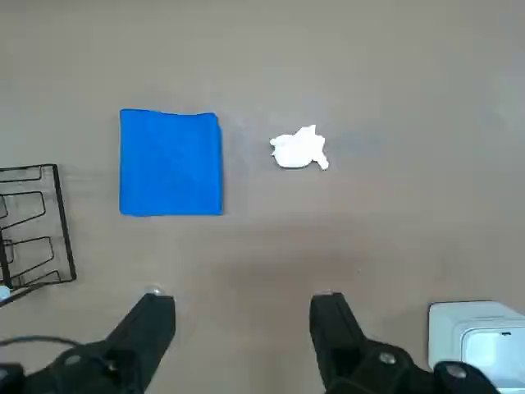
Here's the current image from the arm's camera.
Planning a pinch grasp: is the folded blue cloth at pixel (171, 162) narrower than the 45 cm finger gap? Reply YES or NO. YES
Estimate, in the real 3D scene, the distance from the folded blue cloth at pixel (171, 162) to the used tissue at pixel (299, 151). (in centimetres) 23.0 cm
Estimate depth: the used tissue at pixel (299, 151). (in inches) 22.7 in
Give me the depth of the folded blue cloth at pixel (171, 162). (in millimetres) 565 mm
